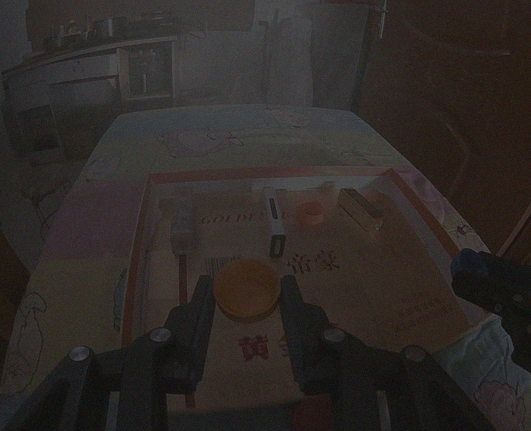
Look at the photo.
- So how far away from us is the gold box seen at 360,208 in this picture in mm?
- Around 276 millimeters.
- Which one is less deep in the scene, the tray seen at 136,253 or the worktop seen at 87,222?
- The tray is closer to the camera.
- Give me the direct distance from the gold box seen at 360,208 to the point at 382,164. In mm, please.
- The distance is about 175 millimeters.
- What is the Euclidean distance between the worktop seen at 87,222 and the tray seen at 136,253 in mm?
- That's roughly 102 millimeters.
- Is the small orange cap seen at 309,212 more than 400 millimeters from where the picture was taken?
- no
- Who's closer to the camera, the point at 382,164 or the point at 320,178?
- Looks like the point at 320,178.
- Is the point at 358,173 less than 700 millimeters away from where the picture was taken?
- yes
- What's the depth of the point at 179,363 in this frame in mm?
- I'd say 69 millimeters.
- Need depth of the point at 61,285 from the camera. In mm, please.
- About 182 millimeters.
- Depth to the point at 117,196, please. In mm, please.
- Somewhere near 281 millimeters.
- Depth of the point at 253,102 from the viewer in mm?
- 1235 millimeters, roughly.
